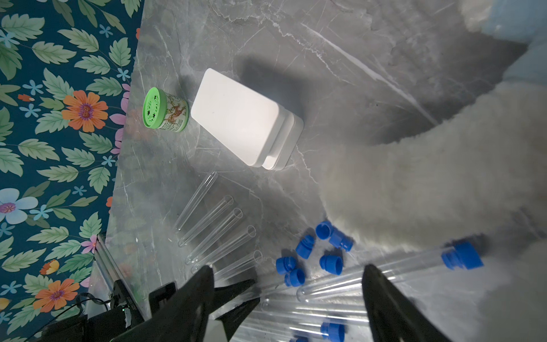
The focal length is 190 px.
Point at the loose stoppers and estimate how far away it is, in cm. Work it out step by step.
Location: (331, 264)
Edge pixels: (320, 259), (342, 267)
Apparent size = √((342 − 320)² + (267 − 259)²) = 23 px
Actual size ≈ 2.2 cm
Depth = focal length × actual size / apparent size = 190 × 2.2 / 23 = 18.2 cm
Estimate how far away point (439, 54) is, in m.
0.160
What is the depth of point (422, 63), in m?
0.166
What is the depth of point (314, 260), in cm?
20.6
